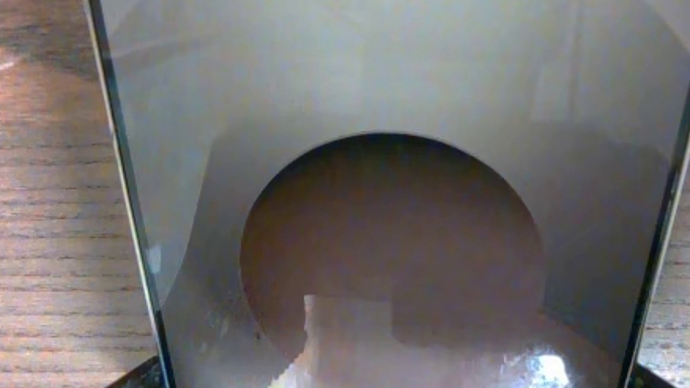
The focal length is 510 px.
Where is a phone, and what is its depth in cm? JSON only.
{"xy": [407, 89], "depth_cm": 7.1}
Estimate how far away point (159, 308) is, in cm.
8.8
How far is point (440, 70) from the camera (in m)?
0.070
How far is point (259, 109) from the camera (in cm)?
7.3
